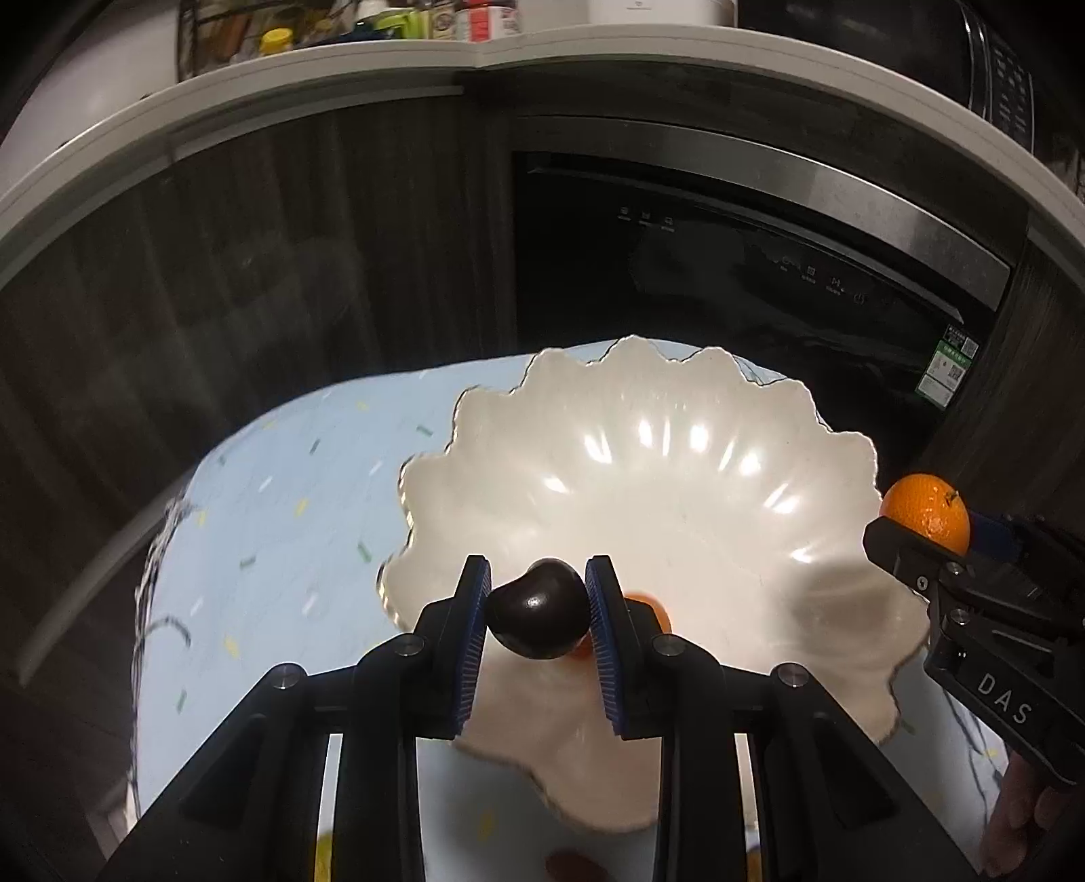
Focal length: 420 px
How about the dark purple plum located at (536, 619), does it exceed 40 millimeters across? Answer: no
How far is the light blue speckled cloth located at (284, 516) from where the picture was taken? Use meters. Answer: 0.258 meters
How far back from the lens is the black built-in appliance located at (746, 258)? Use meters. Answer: 0.348 meters
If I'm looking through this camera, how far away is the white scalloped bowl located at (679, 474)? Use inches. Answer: 10.6 inches
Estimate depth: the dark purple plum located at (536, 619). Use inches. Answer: 4.0 inches
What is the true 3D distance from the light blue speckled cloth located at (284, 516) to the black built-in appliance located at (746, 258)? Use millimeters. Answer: 474 millimeters
